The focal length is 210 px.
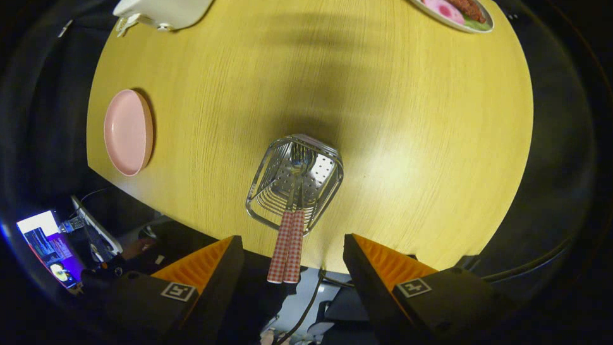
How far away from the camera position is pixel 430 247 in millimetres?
294

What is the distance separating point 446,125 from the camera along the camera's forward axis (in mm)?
238

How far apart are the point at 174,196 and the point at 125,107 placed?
10.58 inches

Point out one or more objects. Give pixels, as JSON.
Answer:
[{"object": "wire holder", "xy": [296, 181]}]

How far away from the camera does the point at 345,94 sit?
9.96 inches

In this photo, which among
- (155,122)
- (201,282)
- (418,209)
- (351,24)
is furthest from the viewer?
(155,122)

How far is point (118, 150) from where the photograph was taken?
1.148 ft

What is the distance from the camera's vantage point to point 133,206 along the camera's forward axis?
0.970m

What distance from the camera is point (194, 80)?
0.282m

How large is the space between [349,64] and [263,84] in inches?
4.96

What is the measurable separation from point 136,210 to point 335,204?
1361 millimetres

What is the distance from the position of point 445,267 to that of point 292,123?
42.3 centimetres

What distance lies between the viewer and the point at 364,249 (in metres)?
0.124

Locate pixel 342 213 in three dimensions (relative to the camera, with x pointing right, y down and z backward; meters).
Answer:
(0.054, 0.070, -0.301)

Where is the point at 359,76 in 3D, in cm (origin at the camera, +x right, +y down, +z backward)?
(7.4, -14.5, -24.3)

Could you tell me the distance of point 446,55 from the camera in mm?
205

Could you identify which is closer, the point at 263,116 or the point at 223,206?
the point at 263,116

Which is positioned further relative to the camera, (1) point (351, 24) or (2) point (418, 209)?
(2) point (418, 209)
